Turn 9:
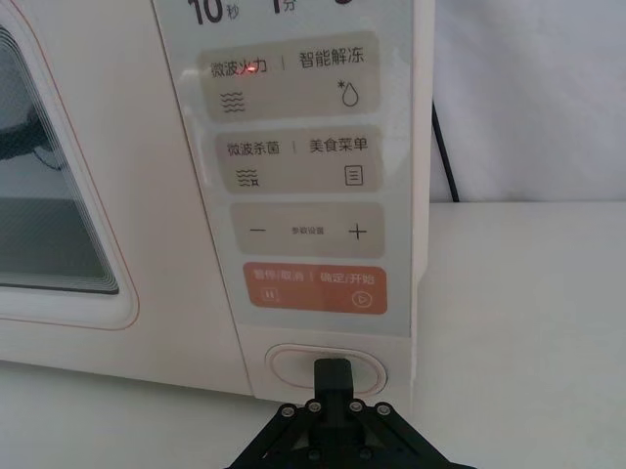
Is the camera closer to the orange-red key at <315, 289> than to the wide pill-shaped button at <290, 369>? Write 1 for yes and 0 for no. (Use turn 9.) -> 1
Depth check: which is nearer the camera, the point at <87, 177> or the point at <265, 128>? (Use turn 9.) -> the point at <265, 128>
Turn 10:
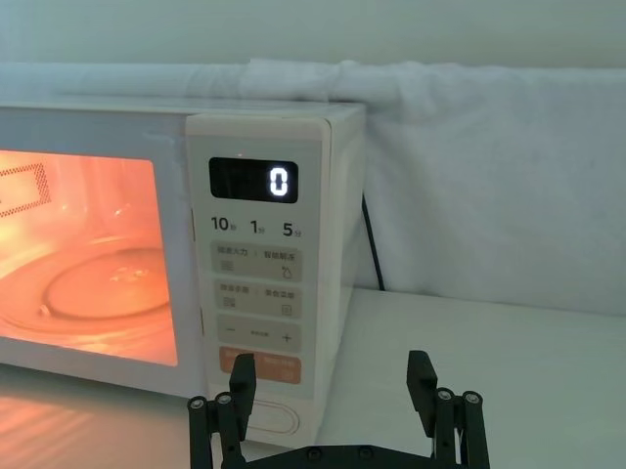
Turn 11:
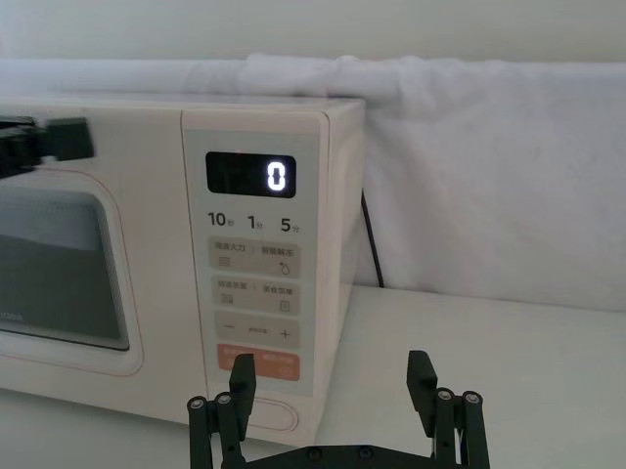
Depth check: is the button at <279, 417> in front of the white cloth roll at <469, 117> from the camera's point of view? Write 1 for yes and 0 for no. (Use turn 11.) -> 1
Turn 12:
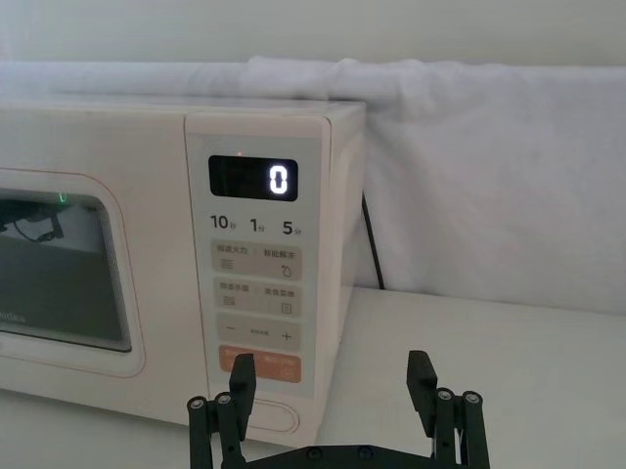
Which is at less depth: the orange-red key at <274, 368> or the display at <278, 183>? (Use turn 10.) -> the display
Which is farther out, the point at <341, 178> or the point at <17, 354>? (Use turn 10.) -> the point at <17, 354>
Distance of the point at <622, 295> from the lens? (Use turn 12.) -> 484 mm
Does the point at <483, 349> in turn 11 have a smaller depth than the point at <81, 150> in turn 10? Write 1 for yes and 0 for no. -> 0
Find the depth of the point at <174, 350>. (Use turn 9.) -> 196 mm
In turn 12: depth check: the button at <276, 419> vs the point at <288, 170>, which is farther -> the button at <276, 419>
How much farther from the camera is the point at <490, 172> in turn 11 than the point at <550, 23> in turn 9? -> 134 mm
